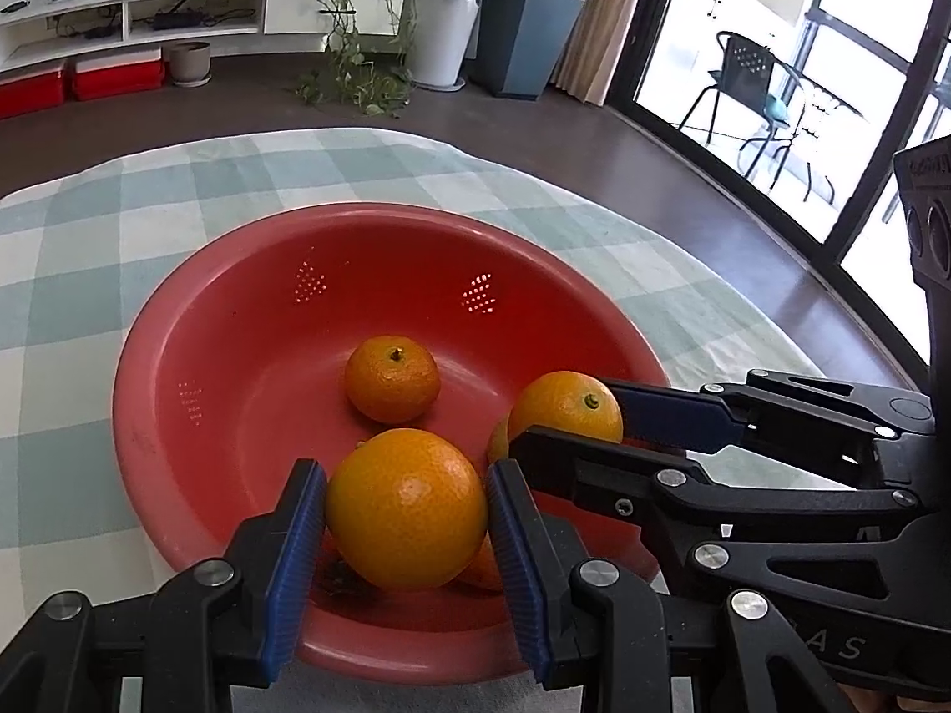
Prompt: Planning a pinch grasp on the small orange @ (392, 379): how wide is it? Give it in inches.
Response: Around 1.5in, I'd say.

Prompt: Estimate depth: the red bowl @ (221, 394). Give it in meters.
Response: The red bowl @ (221, 394) sits about 0.188m away.

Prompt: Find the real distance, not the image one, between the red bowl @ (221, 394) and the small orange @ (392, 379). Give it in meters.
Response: About 0.066m, straight-line.

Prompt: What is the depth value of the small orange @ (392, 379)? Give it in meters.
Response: Roughly 0.198m from the viewpoint.

